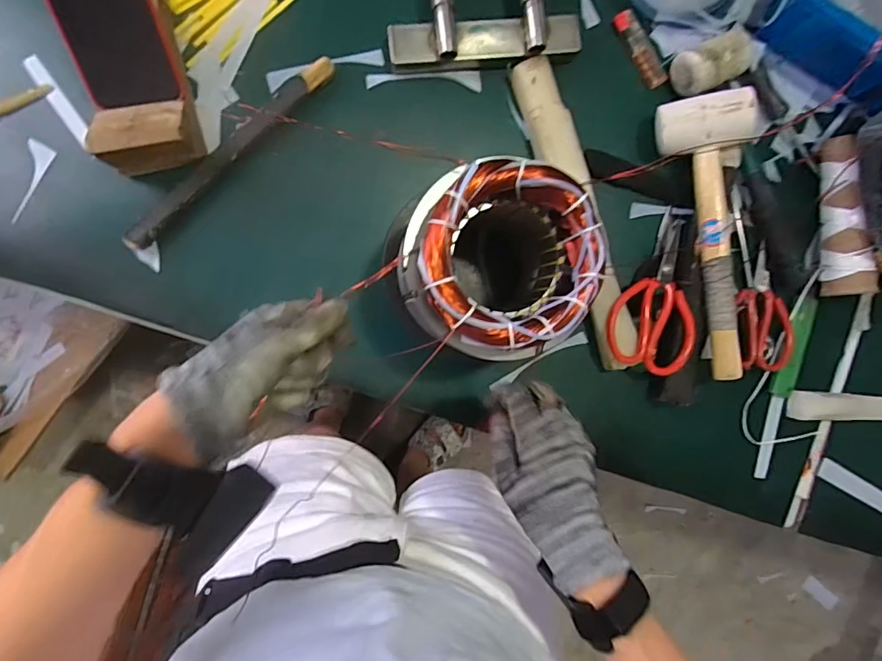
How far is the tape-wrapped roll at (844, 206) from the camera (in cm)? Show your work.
Edges: (848, 134), (847, 296)
True size ≈ 17.9 cm
Apparent size = √((848 - 847)² + (296 - 134)²) = 162 px
Focal length ≈ 500 px
Depth = focal length × true size / apparent size = 500 × 17.9 / 162 = 55.2 cm
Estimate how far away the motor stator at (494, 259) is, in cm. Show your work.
Edges: (382, 259), (606, 259)
True size ≈ 20.2 cm
Apparent size = 606 - 382 = 224 px
Depth = focal length × true size / apparent size = 500 × 20.2 / 224 = 45.1 cm
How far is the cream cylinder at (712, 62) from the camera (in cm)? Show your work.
Edges: (670, 83), (753, 44)
True size ≈ 9.8 cm
Apparent size = √((753 - 670)² + (83 - 44)²) = 92 px
Depth = focal length × true size / apparent size = 500 × 9.8 / 92 = 53.3 cm
